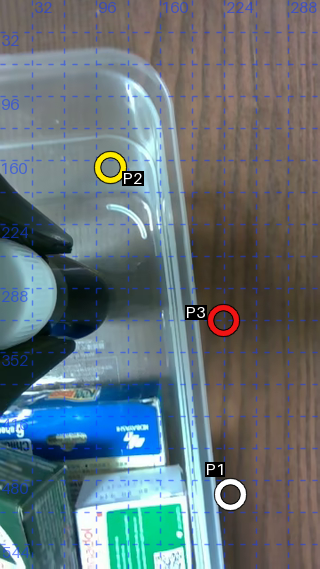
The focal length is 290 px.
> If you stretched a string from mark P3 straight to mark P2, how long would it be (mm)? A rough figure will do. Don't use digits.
One hundred nineteen millimetres
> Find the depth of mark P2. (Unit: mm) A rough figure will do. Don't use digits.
One hundred eighty millimetres
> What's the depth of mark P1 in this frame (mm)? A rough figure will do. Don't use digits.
One hundred eighty-five millimetres
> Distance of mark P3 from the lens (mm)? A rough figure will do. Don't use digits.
One hundred eighty-two millimetres
